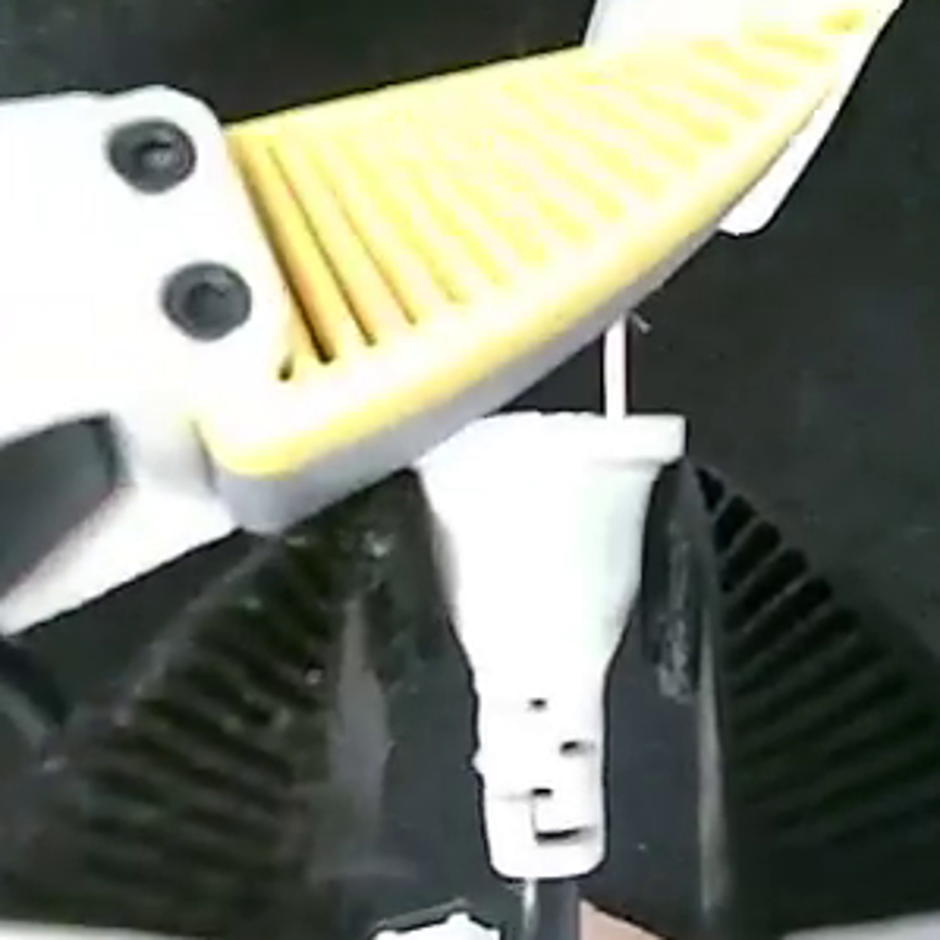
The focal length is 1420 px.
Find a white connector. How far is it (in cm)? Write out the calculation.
Pixel: (536, 495)
Edge pixels: (542, 879), (552, 417)
Apparent size = √((552 - 542)² + (879 - 417)²) = 462 px
Physical size ≈ 4.2 cm
Depth = focal length × physical size / apparent size = 1420 × 4.2 / 462 = 12.9 cm
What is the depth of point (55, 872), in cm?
8.3
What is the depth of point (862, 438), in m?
0.216
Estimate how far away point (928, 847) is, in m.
0.086
